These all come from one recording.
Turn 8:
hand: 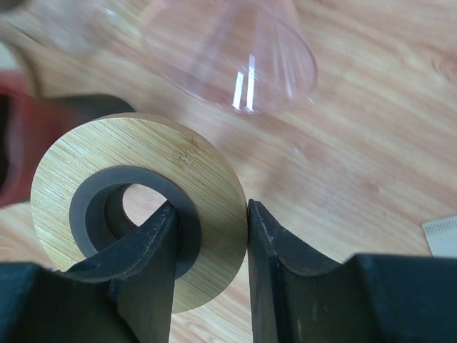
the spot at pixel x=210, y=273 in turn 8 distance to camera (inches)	5.4
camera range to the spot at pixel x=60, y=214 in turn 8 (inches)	5.3
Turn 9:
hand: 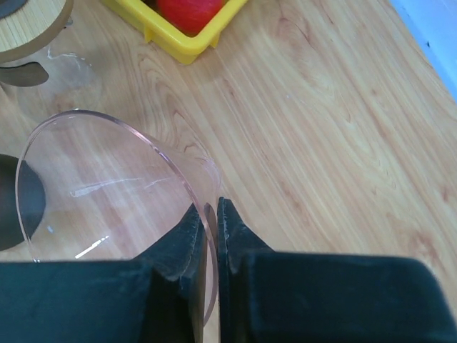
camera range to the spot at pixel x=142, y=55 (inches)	13.1
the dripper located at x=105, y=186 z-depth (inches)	6.6
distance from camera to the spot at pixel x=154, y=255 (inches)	3.1
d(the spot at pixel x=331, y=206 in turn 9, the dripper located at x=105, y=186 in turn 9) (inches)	10.2
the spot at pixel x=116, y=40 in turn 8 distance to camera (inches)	10.4
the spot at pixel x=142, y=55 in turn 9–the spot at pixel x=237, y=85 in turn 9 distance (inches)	4.4
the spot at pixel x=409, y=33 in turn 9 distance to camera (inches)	16.3
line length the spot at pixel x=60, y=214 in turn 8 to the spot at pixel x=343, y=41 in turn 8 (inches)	8.8
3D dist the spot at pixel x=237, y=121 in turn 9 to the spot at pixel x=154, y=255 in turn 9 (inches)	10.8
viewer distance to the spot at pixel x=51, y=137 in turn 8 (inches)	6.5
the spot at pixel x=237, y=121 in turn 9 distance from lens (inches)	13.5
